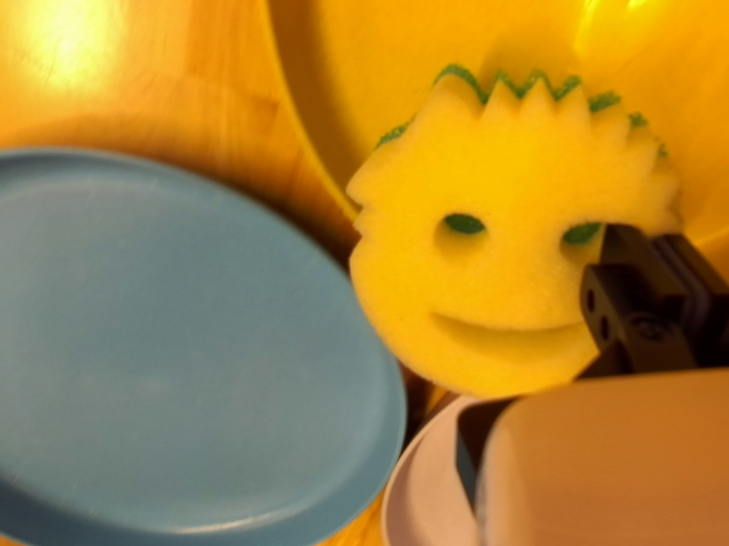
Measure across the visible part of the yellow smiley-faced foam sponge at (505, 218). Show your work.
Actual span ~ 9.3 cm
Edges: (408, 365), (586, 96)
Span in pixels = sqrt((586 - 408)**2 + (365 - 96)**2) = 323 px
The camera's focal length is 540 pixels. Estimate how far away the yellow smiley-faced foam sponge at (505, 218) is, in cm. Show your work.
Distance = focal length * actual span / span in pixels = 540 * 9.3 / 323 = 15.5 cm
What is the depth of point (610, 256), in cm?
14.7
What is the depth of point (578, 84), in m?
0.138
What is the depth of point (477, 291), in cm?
15.7
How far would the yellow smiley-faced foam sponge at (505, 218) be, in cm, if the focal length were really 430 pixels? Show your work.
Distance = focal length * actual span / span in pixels = 430 * 9.3 / 323 = 12.4 cm
